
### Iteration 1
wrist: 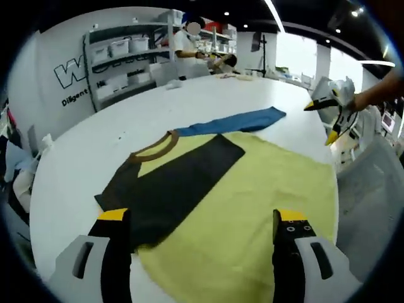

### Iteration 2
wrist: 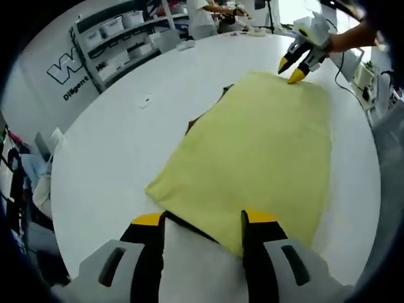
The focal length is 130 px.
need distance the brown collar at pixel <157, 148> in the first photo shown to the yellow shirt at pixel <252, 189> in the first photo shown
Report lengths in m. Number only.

0.224

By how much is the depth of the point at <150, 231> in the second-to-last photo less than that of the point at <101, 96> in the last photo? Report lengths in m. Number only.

0.396

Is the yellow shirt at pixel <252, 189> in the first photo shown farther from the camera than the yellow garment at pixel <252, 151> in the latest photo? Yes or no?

Yes.

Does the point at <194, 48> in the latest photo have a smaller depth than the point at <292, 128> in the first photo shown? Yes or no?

No.

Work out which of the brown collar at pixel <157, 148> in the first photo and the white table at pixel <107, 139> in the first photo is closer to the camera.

brown collar

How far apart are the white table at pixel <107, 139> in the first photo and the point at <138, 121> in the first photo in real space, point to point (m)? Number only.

0.133

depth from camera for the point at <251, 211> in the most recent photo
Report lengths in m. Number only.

0.099

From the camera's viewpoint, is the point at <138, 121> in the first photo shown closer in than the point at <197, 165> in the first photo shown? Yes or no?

No.

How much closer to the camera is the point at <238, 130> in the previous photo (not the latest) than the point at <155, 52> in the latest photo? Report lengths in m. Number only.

1.291

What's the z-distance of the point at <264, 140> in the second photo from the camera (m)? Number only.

0.170

